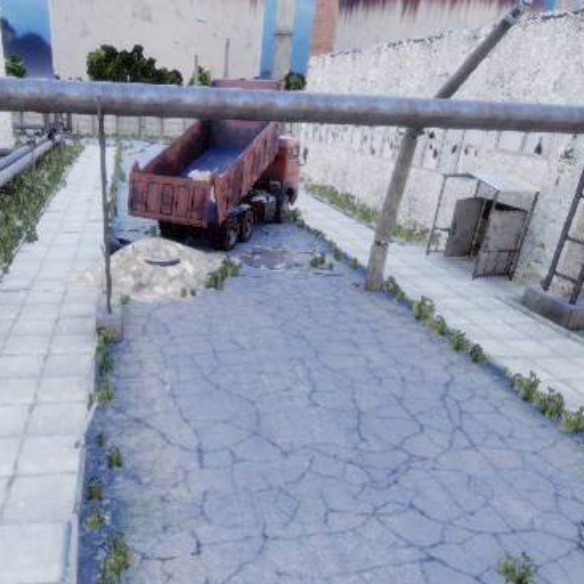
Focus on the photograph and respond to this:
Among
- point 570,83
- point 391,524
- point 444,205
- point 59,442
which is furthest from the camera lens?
point 444,205

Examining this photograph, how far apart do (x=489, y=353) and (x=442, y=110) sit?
5526 mm

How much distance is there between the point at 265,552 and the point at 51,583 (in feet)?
8.65

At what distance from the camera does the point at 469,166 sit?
3532 centimetres

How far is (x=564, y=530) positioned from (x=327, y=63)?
32841 millimetres

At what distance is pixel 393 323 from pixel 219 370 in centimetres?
557

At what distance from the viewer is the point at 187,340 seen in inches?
465

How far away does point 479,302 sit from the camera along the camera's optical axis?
54.3ft

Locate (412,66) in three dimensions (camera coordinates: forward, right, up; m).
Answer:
(25.52, 5.14, 10.04)

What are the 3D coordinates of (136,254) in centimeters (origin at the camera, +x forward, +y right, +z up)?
(1529, -483, 112)

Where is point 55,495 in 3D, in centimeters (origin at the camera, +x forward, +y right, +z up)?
(659, -337, -290)

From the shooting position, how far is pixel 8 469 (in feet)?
22.7

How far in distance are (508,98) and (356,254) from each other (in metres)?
7.08

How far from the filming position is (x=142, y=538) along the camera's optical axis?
20.1 feet

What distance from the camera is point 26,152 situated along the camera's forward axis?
3549 cm

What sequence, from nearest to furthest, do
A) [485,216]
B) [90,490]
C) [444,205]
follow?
[90,490]
[444,205]
[485,216]

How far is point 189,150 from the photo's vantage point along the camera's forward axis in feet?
67.3

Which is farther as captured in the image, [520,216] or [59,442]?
[520,216]

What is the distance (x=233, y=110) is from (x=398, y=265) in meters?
10.6

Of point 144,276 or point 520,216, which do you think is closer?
point 144,276

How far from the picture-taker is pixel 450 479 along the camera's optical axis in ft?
27.0

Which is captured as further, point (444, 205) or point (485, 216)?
point (485, 216)

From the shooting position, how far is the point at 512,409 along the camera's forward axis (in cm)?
1059
